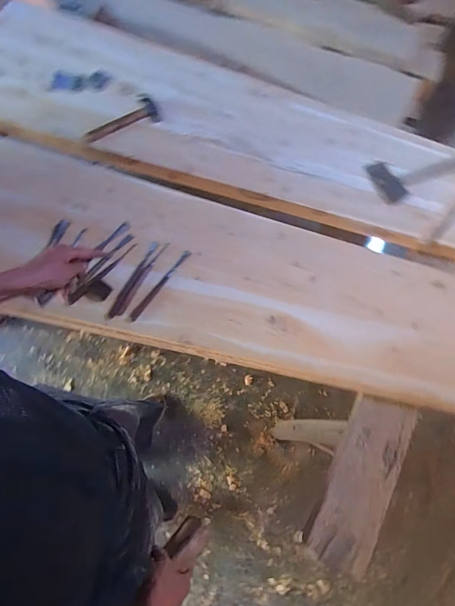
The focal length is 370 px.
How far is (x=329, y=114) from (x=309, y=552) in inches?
63.70

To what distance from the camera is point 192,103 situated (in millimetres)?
1297

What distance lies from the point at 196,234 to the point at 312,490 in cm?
107.9

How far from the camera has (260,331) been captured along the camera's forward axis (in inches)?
40.16

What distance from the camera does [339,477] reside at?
39.32 inches

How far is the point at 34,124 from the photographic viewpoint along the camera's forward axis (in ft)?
4.428

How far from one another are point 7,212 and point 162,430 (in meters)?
0.984

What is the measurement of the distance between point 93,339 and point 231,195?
0.924 meters

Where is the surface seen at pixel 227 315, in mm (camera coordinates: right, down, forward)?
(-2, 37, 1036)

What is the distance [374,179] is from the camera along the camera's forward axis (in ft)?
3.979

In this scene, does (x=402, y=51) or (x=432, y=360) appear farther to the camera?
(x=402, y=51)

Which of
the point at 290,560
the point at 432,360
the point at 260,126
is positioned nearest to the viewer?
the point at 432,360

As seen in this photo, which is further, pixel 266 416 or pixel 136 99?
pixel 266 416

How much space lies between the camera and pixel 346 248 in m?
1.105

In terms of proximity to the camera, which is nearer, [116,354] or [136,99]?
[136,99]

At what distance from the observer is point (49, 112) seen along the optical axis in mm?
1326

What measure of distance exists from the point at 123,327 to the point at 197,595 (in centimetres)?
109.2

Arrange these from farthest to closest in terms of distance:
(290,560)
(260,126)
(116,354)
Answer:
(116,354) → (290,560) → (260,126)

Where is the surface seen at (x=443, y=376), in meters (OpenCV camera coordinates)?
(0.590, 0.203, 1.005)

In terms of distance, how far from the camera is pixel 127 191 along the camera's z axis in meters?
1.172

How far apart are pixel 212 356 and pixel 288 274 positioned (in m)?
0.329

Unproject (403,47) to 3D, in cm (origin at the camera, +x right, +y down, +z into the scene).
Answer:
(64.0, -92.6, 135.7)

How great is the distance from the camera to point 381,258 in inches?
44.12
